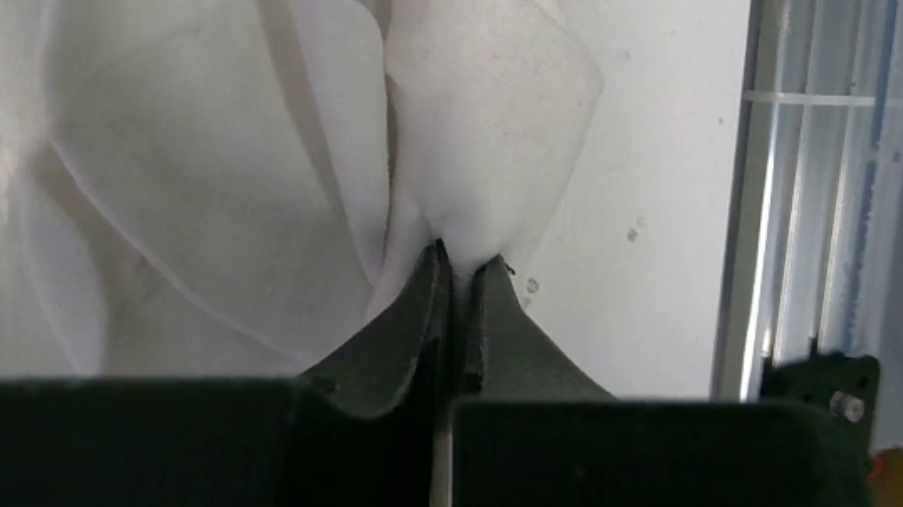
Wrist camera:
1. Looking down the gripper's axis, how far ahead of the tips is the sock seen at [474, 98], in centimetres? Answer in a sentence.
The approach-axis offset between the TCP and the sock seen at [474, 98] is 1.4 cm.
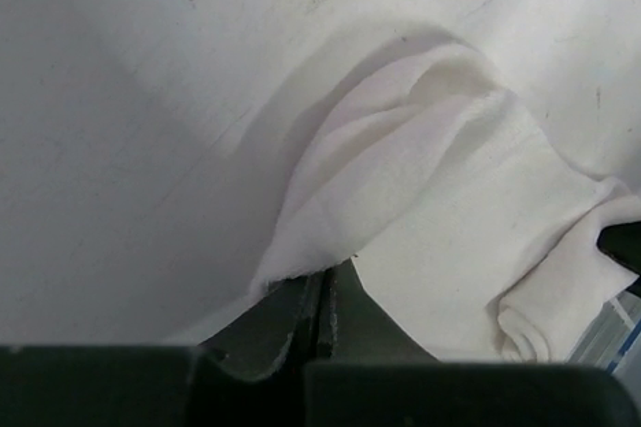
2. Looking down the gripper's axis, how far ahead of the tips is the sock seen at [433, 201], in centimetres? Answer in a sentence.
The approach-axis offset between the TCP and the sock seen at [433, 201] is 2.6 cm.
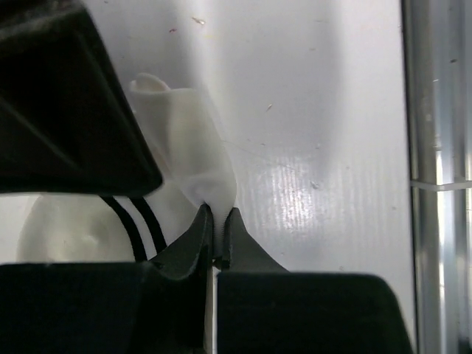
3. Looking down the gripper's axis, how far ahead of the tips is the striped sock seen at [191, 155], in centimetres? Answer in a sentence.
The approach-axis offset between the TCP and the striped sock seen at [191, 155] is 1.6 cm.
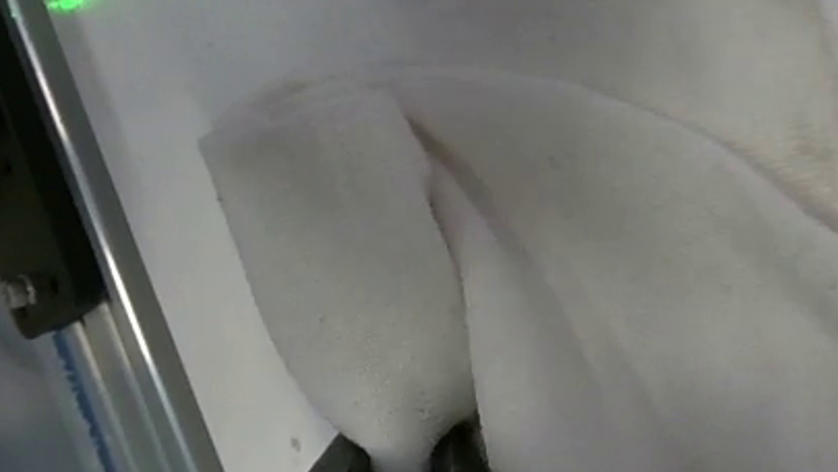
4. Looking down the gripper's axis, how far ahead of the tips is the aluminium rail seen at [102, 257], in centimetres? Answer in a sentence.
The approach-axis offset between the TCP and the aluminium rail seen at [102, 257] is 9.6 cm.
